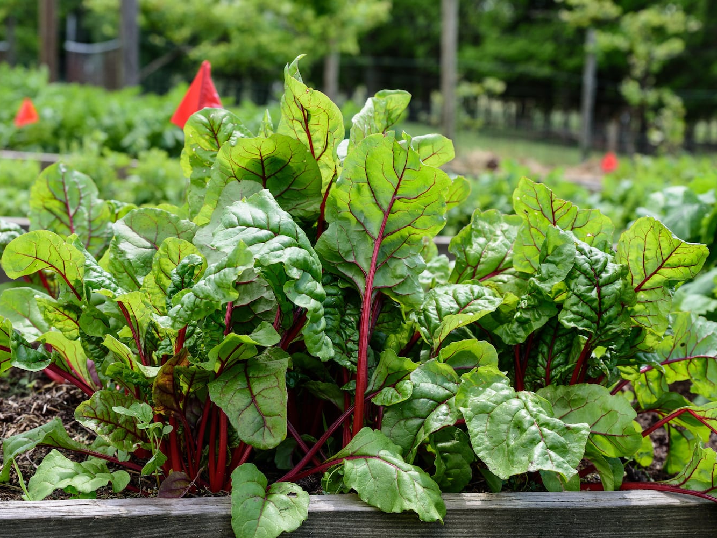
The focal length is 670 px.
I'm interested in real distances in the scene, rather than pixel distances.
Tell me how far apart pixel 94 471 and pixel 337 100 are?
1649 cm

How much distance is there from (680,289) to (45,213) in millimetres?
2155

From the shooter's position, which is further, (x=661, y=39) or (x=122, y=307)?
(x=661, y=39)

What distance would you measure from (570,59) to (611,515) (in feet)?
88.7

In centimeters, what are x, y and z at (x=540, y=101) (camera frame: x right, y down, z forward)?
(723, -663, 2680)

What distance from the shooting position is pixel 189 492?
135cm

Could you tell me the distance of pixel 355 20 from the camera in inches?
483

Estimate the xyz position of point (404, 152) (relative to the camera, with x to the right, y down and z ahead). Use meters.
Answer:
(0.09, -0.22, 1.27)

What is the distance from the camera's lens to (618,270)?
4.56 ft

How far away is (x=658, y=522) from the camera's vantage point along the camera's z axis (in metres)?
1.41

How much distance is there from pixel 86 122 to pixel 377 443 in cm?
610

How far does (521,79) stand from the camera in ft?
87.9

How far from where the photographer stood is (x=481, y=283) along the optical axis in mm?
1559

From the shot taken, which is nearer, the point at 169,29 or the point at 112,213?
the point at 112,213

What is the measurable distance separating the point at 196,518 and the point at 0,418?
0.81 meters

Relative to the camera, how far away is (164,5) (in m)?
16.8

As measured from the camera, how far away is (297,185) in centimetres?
142

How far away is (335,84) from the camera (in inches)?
487

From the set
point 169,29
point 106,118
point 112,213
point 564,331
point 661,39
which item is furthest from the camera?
point 661,39

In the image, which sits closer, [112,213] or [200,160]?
[200,160]

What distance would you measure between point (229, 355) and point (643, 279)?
857mm

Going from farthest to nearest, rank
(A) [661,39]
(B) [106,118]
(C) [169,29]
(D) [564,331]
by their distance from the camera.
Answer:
(A) [661,39]
(C) [169,29]
(B) [106,118]
(D) [564,331]

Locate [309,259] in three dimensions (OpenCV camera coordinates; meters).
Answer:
(-0.09, -0.02, 1.19)
